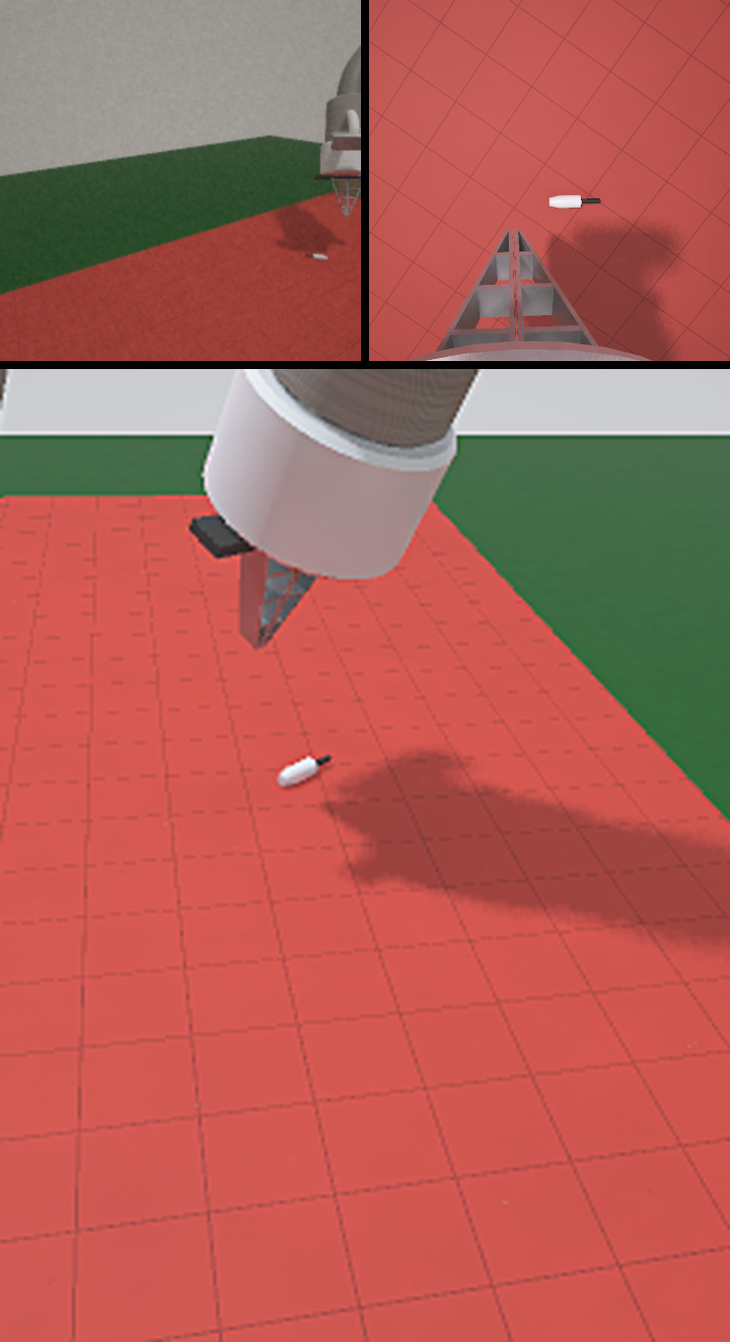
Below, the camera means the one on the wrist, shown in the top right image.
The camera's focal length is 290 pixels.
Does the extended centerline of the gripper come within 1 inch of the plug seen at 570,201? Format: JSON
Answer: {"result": false}
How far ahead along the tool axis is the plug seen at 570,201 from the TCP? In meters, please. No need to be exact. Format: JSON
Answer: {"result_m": 0.07}
